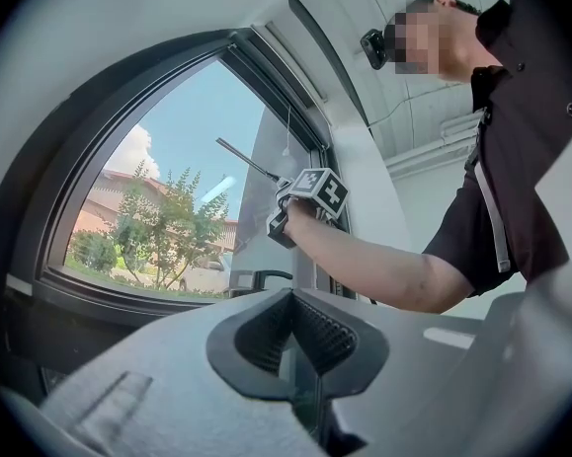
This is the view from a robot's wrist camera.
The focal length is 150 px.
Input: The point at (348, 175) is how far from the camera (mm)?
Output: 684 millimeters, roughly.
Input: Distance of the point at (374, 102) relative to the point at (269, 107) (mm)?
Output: It comes to 1500 millimeters.
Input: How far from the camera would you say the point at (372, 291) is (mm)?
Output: Looks like 194 millimeters.
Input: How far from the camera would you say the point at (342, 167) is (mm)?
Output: Depth: 720 millimeters.
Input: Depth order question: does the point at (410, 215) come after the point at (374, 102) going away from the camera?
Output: yes
